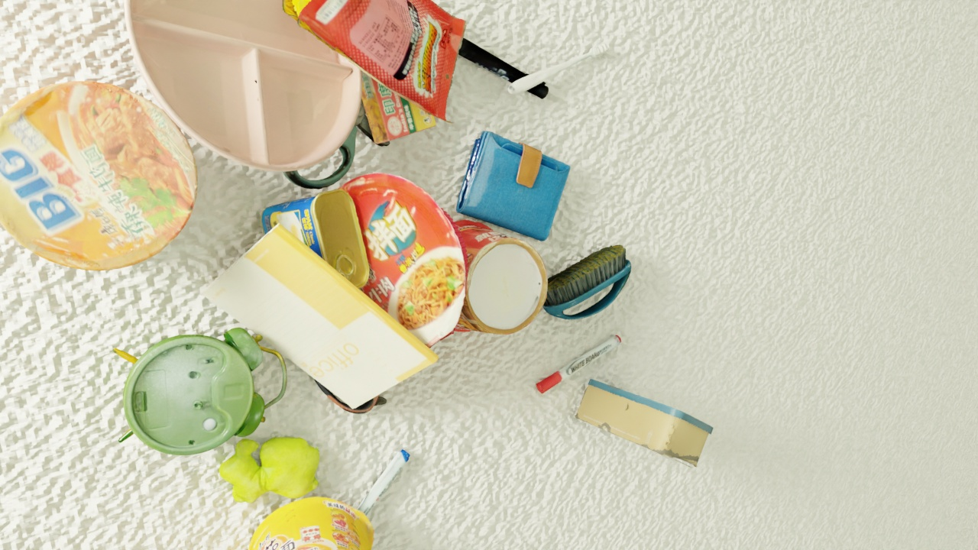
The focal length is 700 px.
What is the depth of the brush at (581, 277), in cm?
93.0
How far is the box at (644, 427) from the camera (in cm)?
92.3
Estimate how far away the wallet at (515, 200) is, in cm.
86.6
